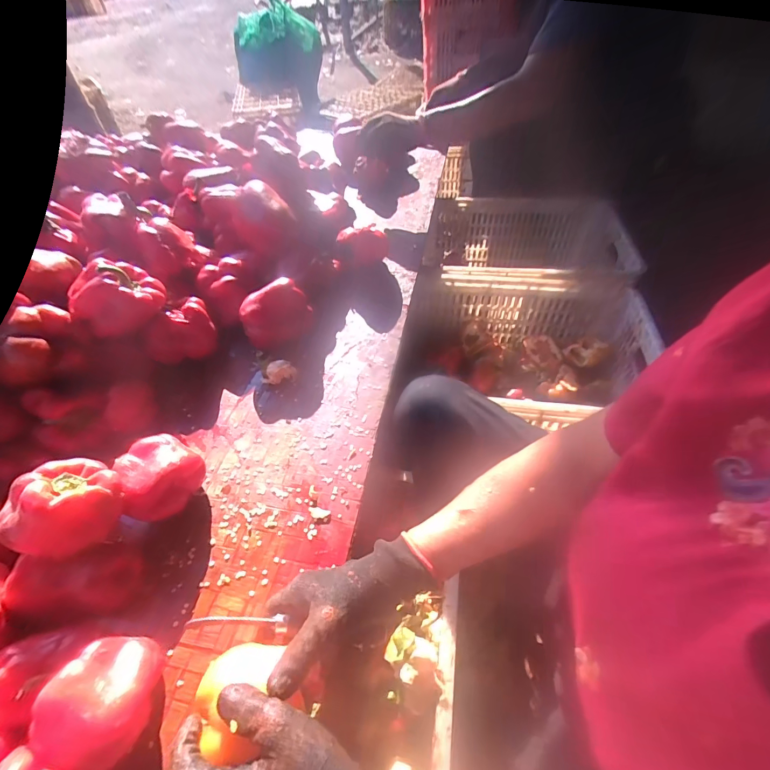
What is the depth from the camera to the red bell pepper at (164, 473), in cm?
43.9
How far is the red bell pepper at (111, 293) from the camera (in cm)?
52.6
